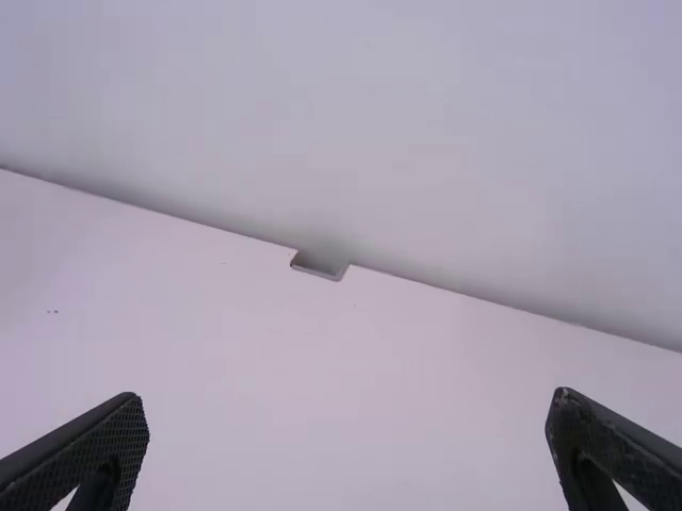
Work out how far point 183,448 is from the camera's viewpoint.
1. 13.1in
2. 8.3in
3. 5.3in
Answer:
1
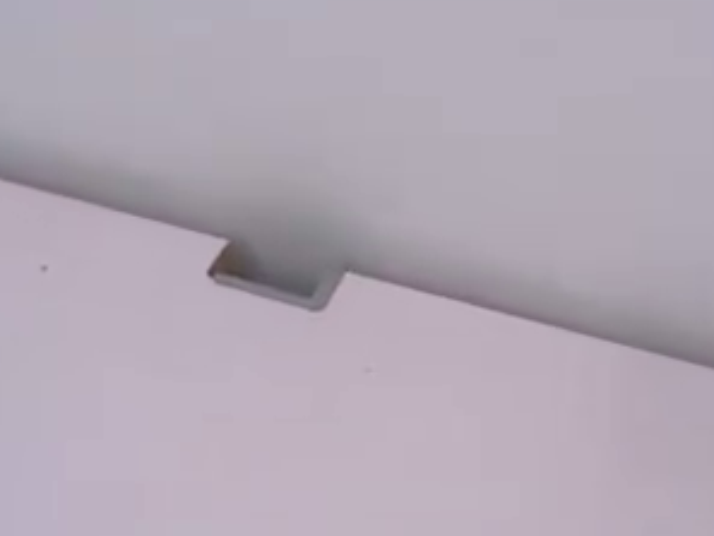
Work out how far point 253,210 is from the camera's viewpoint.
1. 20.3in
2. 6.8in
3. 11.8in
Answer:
1
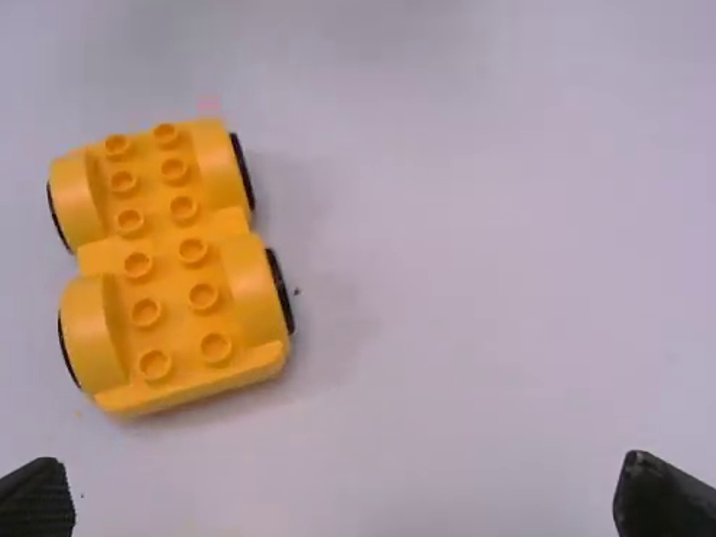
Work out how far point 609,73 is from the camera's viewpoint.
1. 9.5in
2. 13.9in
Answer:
1
